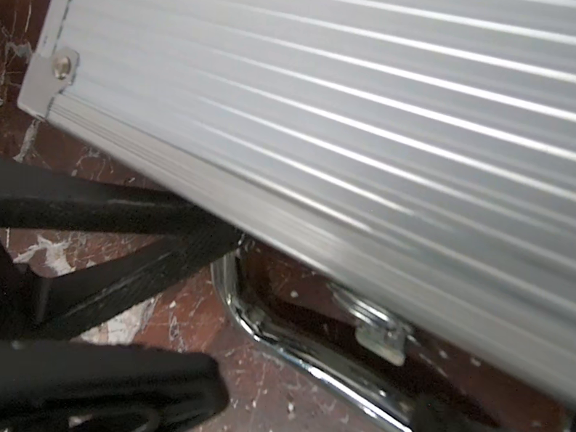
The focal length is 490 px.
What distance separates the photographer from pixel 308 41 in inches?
3.67

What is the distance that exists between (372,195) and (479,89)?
0.92 inches

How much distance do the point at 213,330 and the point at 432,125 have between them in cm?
11.5

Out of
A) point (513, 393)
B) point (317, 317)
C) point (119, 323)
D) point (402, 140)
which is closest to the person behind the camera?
point (402, 140)

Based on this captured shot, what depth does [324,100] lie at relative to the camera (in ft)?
0.299

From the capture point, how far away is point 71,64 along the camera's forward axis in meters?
0.123

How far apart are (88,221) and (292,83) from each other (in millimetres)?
57

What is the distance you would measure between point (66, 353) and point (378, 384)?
91 mm

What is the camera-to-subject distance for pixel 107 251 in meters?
0.199

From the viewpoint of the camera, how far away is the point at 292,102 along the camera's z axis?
9.4 centimetres

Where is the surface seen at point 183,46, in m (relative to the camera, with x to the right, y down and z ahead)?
(-0.024, -0.036, 0.107)

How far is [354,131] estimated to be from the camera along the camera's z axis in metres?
0.089

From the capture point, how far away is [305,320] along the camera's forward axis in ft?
0.523

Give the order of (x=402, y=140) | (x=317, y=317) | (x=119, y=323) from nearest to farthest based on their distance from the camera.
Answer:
(x=402, y=140) < (x=317, y=317) < (x=119, y=323)

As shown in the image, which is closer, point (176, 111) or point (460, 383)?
point (176, 111)

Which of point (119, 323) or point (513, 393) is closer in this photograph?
point (513, 393)

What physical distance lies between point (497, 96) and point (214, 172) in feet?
0.177

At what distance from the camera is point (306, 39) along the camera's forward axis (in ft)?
0.305

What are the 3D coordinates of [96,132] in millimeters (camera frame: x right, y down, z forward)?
(-48, -20, 117)

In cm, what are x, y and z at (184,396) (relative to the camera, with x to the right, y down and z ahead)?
(-2.0, 3.0, 9.5)

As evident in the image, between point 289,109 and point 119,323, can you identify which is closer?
point 289,109

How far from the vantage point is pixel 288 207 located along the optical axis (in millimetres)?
93

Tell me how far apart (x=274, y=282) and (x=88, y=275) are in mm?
58
